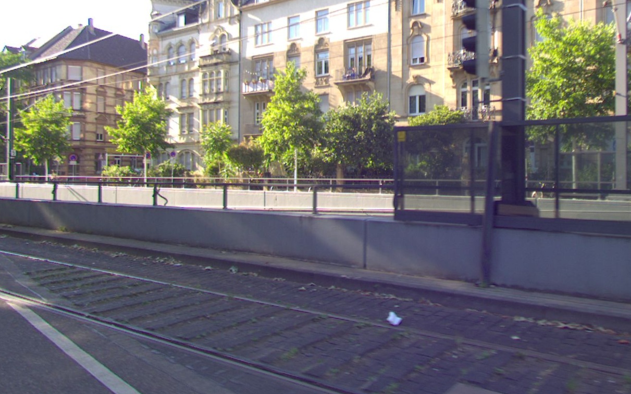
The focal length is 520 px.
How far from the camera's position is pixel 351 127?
32282 mm

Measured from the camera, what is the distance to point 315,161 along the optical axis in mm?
35064

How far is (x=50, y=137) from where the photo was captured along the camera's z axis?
51.1 meters

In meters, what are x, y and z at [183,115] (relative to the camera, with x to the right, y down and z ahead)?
(-13.14, -8.07, 53.29)

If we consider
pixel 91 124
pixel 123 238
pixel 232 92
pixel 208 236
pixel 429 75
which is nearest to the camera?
pixel 208 236

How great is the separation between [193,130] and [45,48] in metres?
39.2

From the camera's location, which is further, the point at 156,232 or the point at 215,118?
the point at 215,118

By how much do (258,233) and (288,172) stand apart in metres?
28.0

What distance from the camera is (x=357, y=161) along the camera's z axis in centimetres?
3237

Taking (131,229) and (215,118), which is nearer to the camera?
(131,229)

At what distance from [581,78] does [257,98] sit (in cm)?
3051

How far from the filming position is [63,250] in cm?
1054

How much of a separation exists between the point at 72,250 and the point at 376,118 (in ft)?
79.2

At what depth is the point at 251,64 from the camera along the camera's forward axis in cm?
4713

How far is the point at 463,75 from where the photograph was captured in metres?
33.8

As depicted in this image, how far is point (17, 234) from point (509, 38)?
11.4 meters

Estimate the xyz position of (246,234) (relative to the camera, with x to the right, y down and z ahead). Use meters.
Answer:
(-1.08, 0.57, 8.45)

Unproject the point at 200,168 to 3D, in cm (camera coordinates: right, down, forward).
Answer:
(-1106, -279, 5178)

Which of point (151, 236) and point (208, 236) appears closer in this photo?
point (208, 236)

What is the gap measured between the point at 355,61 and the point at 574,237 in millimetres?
36339

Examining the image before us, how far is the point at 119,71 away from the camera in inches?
2918

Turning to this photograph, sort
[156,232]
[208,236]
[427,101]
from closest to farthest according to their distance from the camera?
[208,236]
[156,232]
[427,101]

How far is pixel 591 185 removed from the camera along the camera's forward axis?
520 cm
